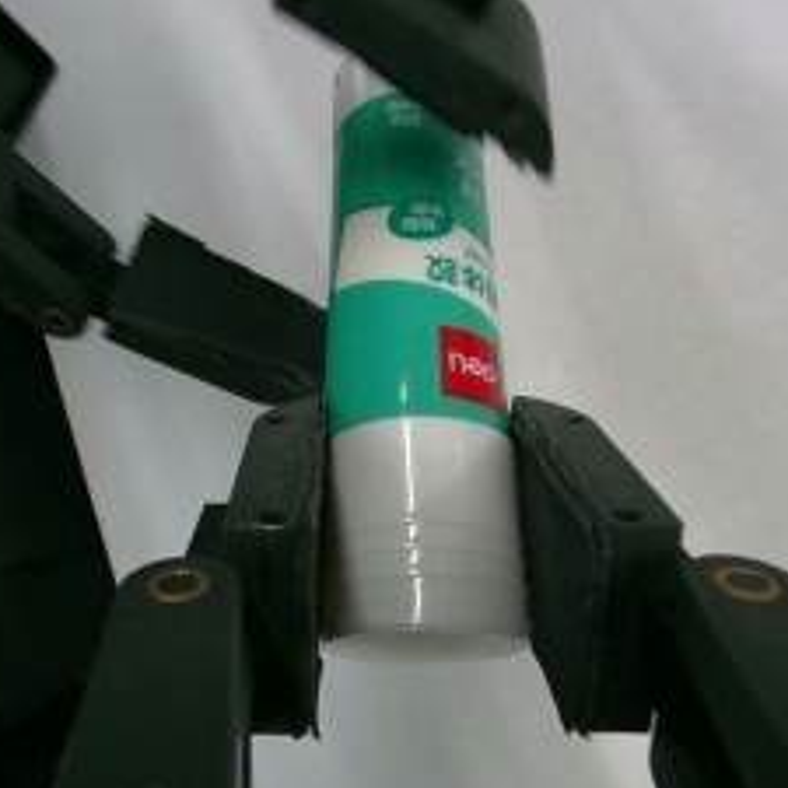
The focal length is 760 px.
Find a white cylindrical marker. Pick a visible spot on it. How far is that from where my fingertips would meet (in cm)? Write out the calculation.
Where the fingertips would meet: pixel (412, 453), depth: about 11.2 cm
White cylindrical marker: pixel (422, 583), depth: about 7.1 cm
Ahead = object depth - fingertip depth = 7.1 - 11.2 = -4.1 cm
Right of the fingertips: about -0.2 cm
Down from the fingertips: about 1.0 cm
Distance = sqrt(ahead^2 + right^2 + down^2) = sqrt((-4.1)^2 + (-0.2)^2 + 1.0^2) = 4.2 cm
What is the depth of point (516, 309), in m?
0.190
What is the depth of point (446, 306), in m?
0.084
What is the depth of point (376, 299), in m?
0.085
